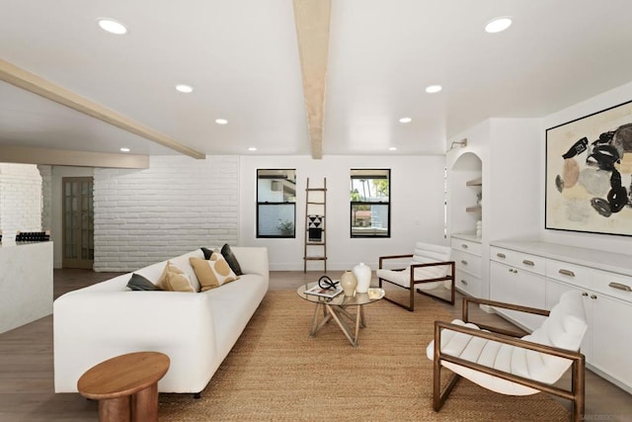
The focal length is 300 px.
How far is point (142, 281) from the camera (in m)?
2.204
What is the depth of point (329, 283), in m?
3.207
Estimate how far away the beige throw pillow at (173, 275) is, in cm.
255.1
